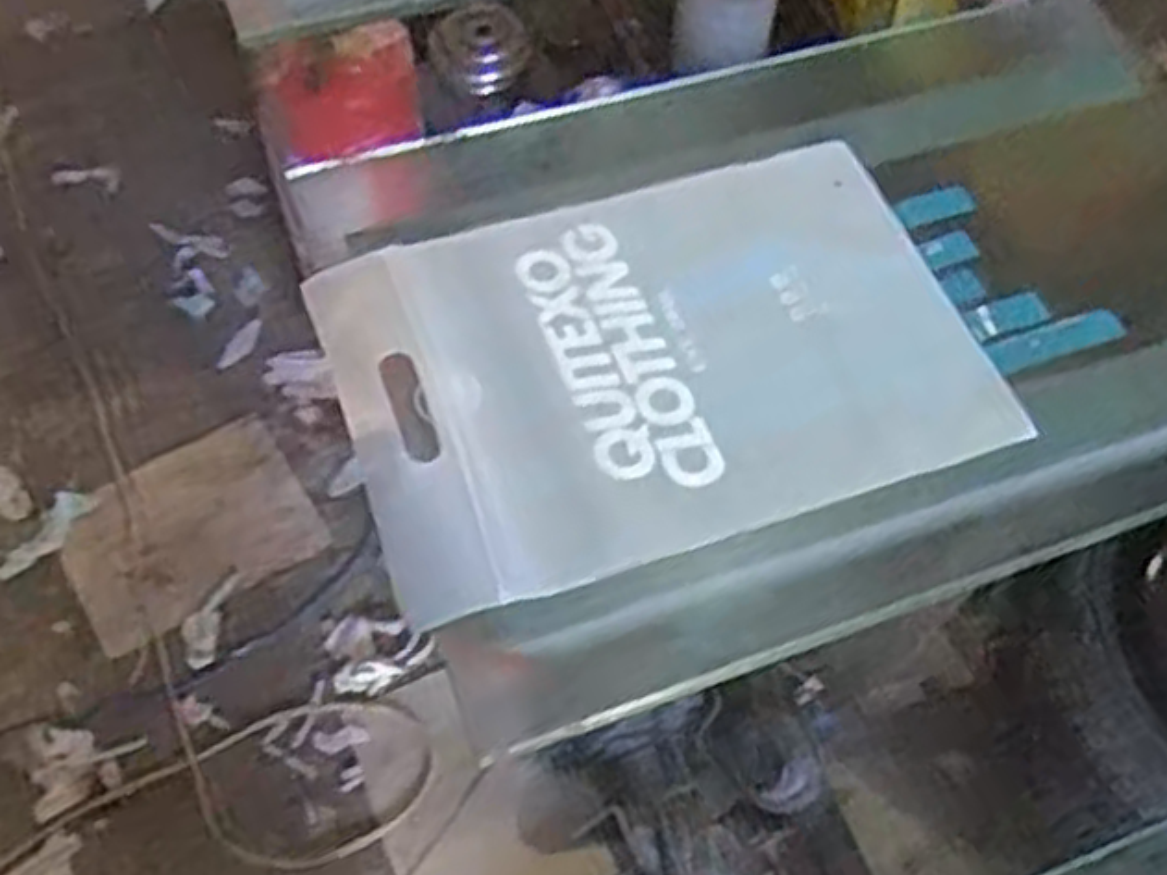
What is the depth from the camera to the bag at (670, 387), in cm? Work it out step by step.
Edges: (355, 457), (934, 281)
Actual span across the line of sight ~ 35.5 cm
Span in pixels = sqrt((934 - 355)**2 + (457 - 281)**2) = 605 px
Focal length ~ 1270 px
Distance from the camera = focal length * actual span / span in pixels = 1270 * 35.5 / 605 = 74.5 cm
